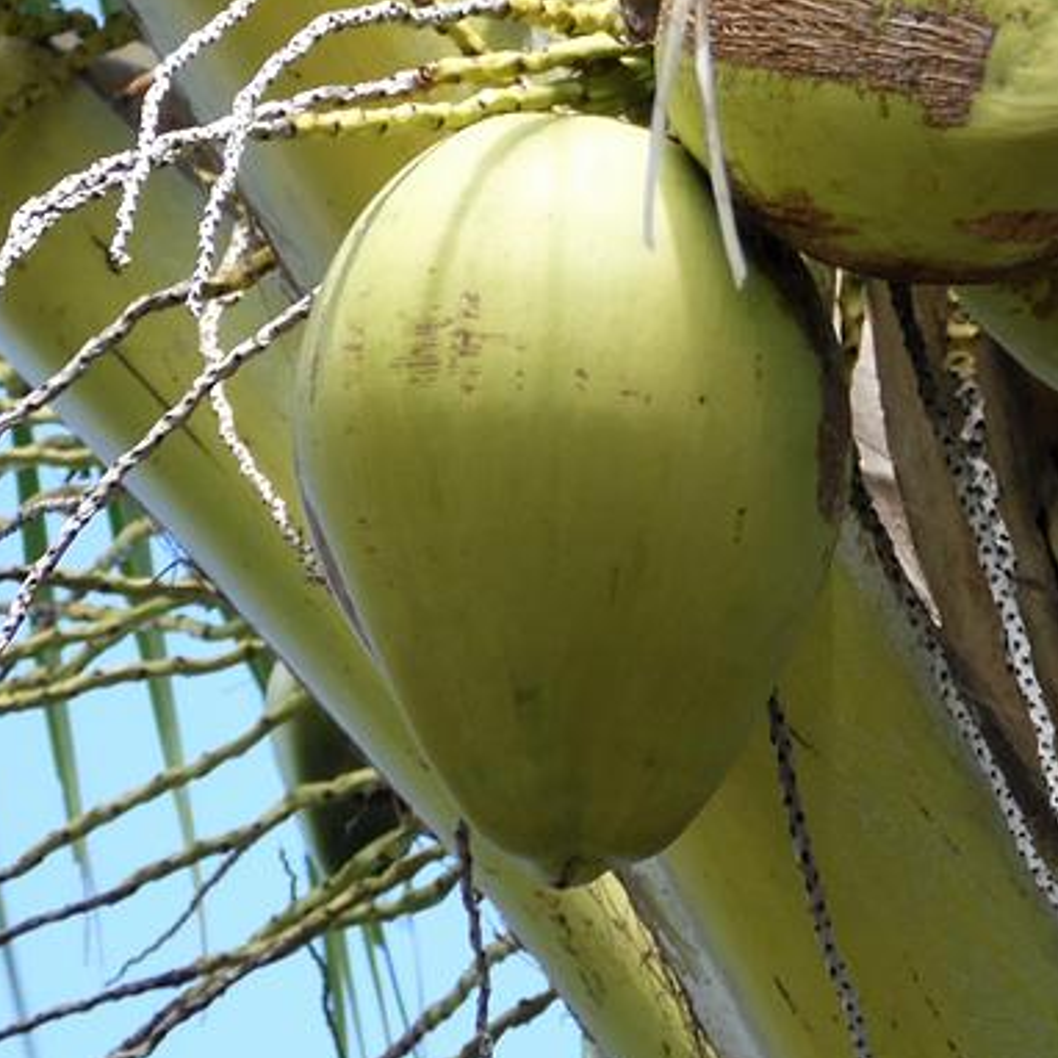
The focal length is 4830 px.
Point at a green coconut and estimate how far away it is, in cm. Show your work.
Position in the image: (571, 477)
Edges: (522, 117), (616, 859)
Size in pixels = √((616 - 522)² + (859 - 117)²) = 748 px
True size ≈ 24.1 cm
Distance from the camera = focal length × true size / size in pixels = 4830 × 24.1 / 748 = 155.6 cm
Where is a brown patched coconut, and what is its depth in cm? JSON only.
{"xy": [934, 23], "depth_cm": 158.4}
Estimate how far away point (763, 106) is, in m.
1.60
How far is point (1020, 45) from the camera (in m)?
1.58
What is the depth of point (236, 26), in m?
1.77
